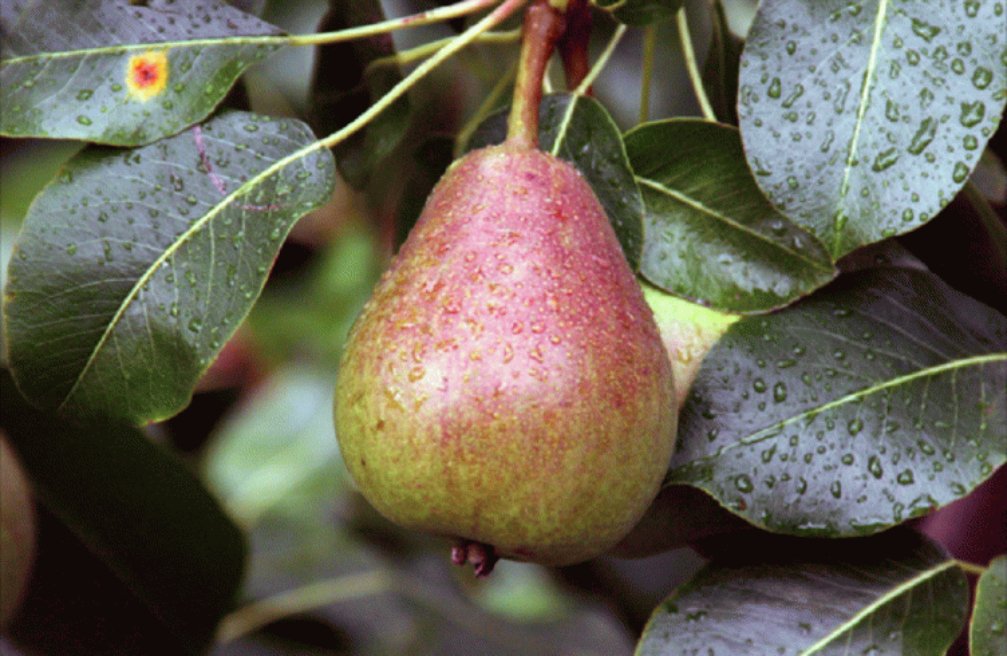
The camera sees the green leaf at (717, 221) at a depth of 12 inches.
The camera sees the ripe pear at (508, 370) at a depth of 10 inches.
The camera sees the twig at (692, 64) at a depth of 13 inches.
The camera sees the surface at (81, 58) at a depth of 12 inches.
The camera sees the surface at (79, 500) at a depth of 15 inches.
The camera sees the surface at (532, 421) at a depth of 10 inches.
